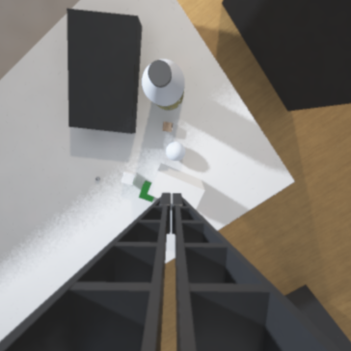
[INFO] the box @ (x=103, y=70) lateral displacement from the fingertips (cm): left by 13.4
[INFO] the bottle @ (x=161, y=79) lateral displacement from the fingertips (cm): left by 1.3
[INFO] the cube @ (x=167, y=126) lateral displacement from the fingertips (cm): left by 1.1
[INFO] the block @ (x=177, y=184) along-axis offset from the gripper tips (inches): 9.0
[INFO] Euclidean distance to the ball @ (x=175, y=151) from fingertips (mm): 263
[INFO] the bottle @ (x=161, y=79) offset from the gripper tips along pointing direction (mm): 118
